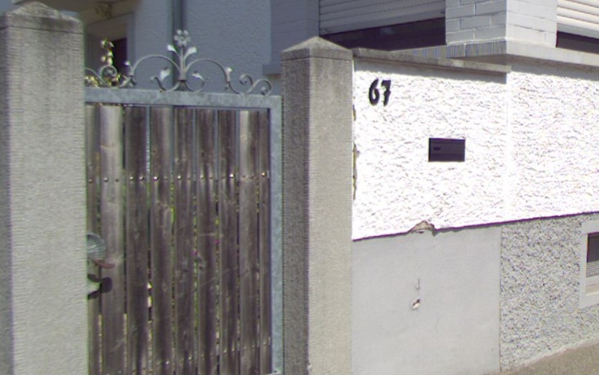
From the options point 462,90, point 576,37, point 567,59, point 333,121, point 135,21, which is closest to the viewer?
point 333,121

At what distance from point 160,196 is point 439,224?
60.6 inches

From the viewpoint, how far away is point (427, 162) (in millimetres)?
3994

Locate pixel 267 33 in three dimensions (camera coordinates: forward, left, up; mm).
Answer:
(6495, 260, 1268)

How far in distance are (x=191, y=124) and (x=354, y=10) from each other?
104 inches

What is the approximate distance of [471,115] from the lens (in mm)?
4182

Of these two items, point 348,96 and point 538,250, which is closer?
point 348,96

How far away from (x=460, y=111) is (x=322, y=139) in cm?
101

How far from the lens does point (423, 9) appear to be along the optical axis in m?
5.12

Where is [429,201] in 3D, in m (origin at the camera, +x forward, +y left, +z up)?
(4.03, -0.72, -0.07)

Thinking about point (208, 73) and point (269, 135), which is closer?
point (208, 73)

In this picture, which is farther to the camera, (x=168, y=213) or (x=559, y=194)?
(x=559, y=194)

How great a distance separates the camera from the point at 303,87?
359cm

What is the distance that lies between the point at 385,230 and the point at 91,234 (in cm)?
149

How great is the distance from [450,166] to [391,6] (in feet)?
5.65

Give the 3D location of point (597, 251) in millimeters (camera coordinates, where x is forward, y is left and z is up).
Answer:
(5323, -2227, -468)

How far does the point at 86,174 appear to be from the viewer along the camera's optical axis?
302 centimetres

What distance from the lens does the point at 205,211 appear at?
139 inches

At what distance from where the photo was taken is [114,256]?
10.8 feet

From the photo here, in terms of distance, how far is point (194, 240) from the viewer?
3.48 m

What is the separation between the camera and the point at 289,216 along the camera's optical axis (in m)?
3.72

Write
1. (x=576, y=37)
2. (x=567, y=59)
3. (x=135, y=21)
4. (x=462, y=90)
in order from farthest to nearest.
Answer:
(x=135, y=21) → (x=576, y=37) → (x=567, y=59) → (x=462, y=90)

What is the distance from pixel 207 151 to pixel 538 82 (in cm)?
222
